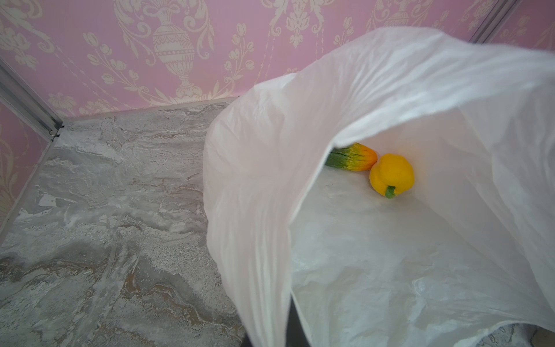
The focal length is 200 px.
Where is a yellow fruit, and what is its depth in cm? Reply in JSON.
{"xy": [392, 174], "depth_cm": 31.9}
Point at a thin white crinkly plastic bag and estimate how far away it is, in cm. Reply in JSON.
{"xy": [428, 266], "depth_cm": 28.8}
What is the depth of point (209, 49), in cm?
44.6
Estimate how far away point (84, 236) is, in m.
0.30
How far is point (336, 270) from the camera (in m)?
0.28
